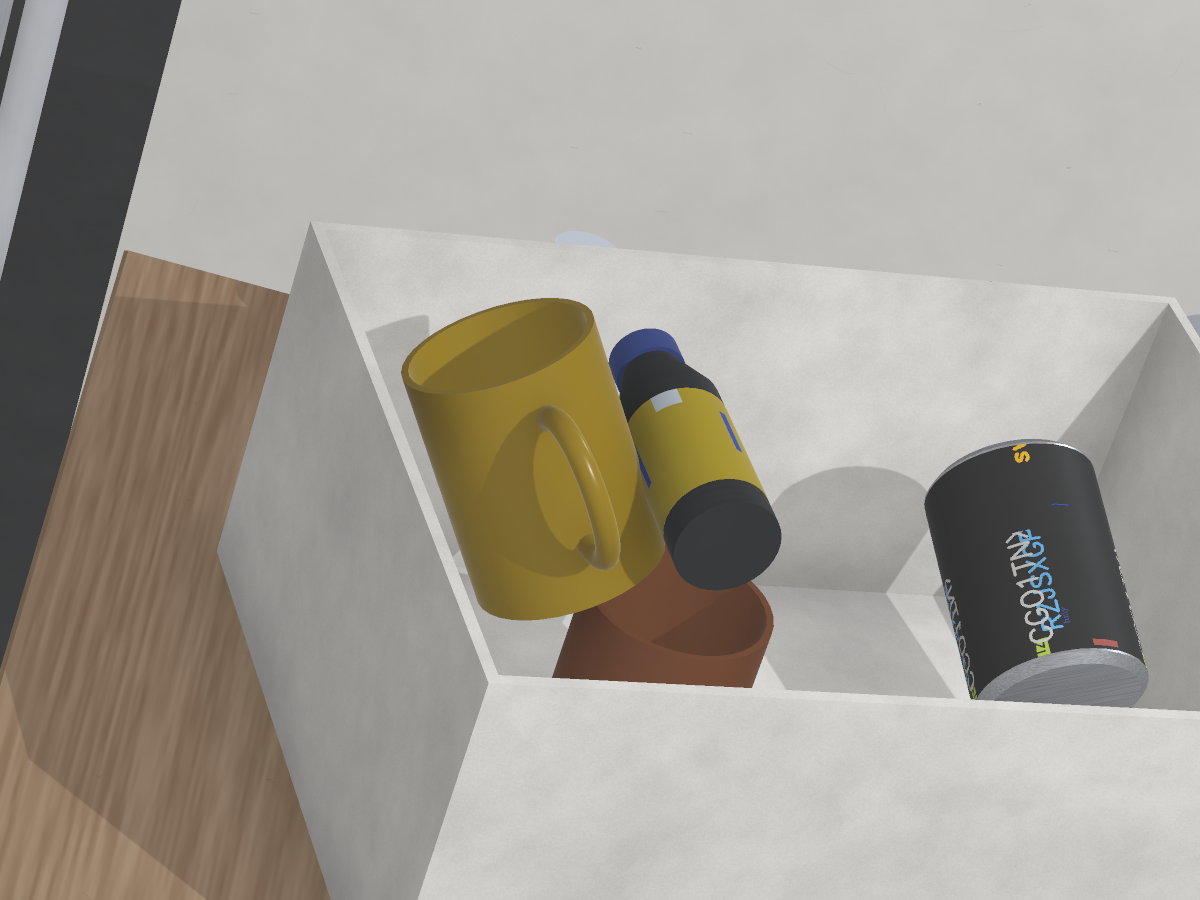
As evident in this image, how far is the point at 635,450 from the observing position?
1.901 meters

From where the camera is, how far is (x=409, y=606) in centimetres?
178.1

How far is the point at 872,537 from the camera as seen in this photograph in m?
2.103

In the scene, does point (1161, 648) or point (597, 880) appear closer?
point (597, 880)

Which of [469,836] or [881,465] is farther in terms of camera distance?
[881,465]

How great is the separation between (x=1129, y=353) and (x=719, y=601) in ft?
0.803

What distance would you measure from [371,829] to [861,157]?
0.838m

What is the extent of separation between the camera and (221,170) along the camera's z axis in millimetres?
2581

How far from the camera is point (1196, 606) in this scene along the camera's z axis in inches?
79.75

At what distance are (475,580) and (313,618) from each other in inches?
2.69

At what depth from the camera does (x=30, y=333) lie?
3.564 m

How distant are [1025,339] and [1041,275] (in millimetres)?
531

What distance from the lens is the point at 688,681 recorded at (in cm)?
189.4

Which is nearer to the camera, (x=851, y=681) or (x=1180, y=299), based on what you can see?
(x=851, y=681)

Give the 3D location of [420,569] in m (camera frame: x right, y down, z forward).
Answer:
(-0.067, 0.045, 1.773)

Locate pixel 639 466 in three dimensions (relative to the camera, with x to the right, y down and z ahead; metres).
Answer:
(0.016, 0.007, 1.901)

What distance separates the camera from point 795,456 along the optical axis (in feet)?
6.769
